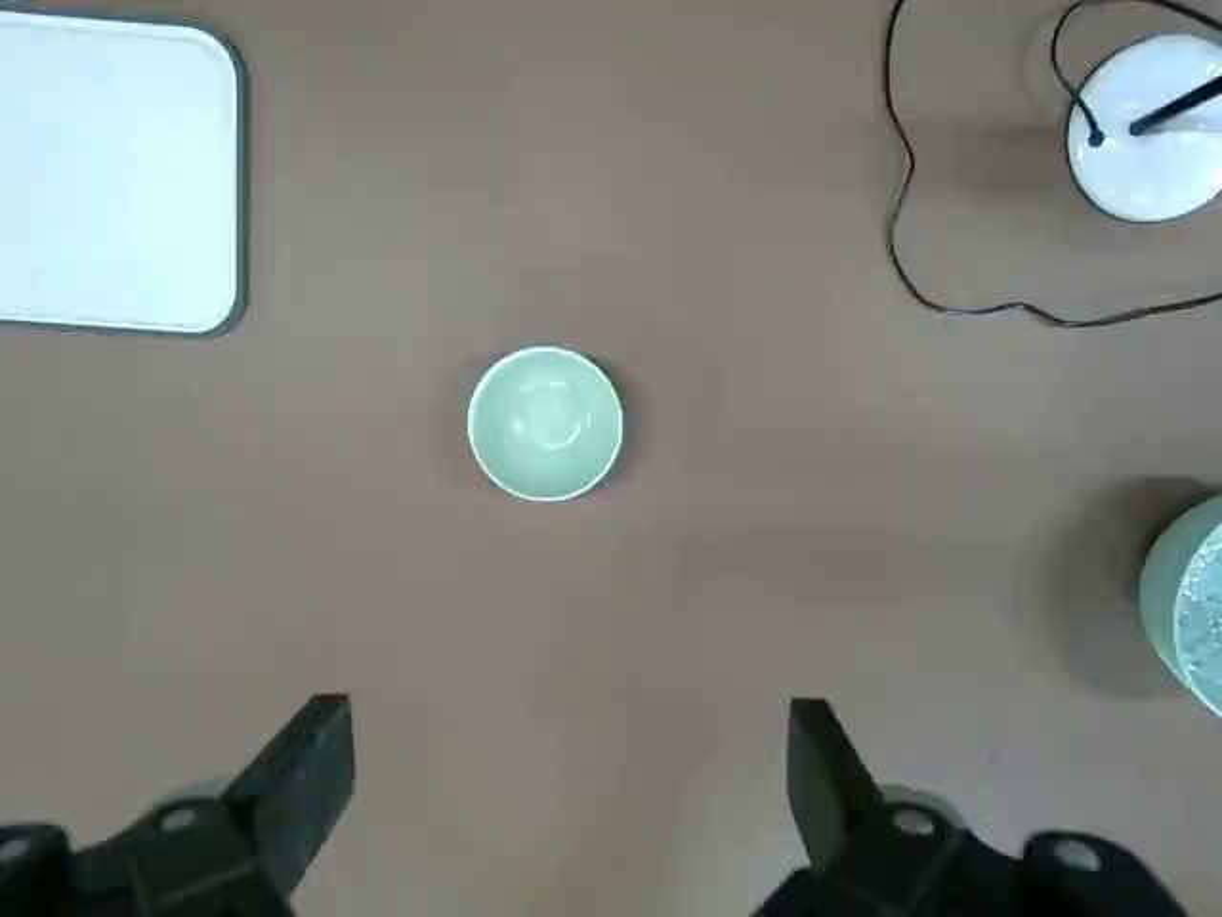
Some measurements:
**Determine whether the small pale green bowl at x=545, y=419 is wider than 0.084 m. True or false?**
true

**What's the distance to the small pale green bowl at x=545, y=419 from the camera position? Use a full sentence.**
The range from the camera to the small pale green bowl at x=545, y=419 is 0.621 m.

